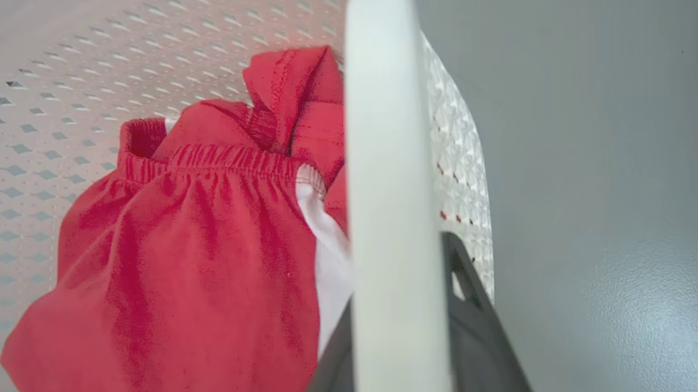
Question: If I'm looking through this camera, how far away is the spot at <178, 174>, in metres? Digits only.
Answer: 0.180

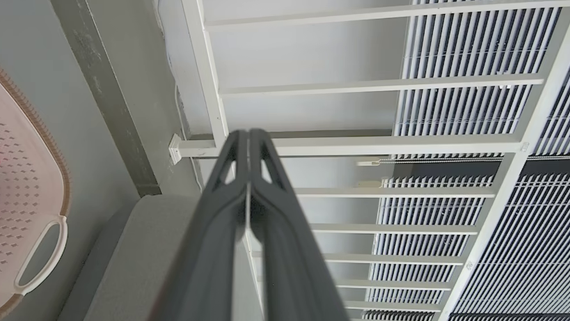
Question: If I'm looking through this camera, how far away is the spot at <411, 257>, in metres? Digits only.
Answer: 1.352

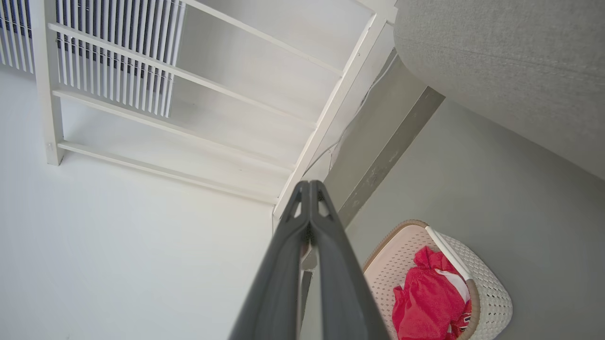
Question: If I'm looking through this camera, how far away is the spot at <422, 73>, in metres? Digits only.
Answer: 0.364

